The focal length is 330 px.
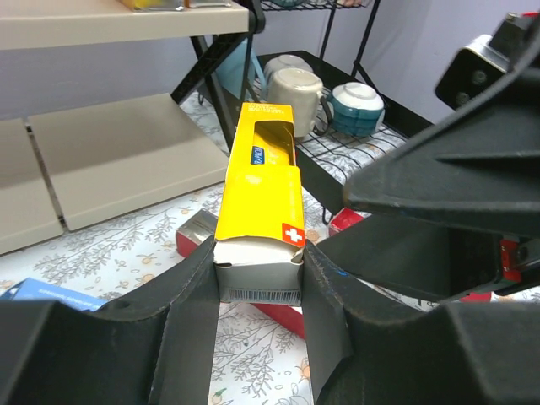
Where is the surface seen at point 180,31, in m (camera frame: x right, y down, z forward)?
(-0.079, -0.167, 0.314)

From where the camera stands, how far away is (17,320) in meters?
0.033

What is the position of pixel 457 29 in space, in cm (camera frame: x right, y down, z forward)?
(33.1, -29.9, 55.6)

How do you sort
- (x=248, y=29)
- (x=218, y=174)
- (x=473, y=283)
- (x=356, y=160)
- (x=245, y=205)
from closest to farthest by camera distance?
(x=245, y=205), (x=473, y=283), (x=248, y=29), (x=218, y=174), (x=356, y=160)

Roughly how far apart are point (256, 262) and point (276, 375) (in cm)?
23.5

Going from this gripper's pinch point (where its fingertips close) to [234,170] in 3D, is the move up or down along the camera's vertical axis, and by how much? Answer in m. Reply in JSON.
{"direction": "up", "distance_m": 0.036}

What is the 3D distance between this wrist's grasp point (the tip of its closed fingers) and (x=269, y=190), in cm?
2.5

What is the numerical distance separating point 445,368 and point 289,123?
201mm

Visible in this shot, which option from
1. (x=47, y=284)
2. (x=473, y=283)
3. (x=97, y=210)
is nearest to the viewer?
(x=473, y=283)

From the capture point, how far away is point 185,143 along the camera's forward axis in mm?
509

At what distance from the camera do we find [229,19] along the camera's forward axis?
33.6 cm

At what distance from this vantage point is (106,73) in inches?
22.90

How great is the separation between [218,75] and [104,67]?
199mm

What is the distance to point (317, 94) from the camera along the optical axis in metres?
0.522

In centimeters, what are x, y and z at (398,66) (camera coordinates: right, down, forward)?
(27.3, -28.1, 66.2)

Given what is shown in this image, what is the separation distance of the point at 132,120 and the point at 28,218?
0.234 m

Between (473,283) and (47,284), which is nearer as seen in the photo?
(473,283)

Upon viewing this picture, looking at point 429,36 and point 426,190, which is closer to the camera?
point 426,190

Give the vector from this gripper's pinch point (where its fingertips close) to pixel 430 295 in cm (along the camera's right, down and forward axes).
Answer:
(9.3, 3.1, 3.0)

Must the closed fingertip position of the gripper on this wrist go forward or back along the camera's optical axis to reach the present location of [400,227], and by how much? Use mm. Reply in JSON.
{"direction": "forward", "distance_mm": 45}

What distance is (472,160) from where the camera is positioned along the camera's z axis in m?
0.115

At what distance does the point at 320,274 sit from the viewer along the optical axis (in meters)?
0.098

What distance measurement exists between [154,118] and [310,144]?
0.894ft

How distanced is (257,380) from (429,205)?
10.29 inches

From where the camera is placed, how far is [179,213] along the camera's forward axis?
439 mm

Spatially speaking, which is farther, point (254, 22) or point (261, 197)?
point (254, 22)

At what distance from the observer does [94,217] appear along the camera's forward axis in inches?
15.51
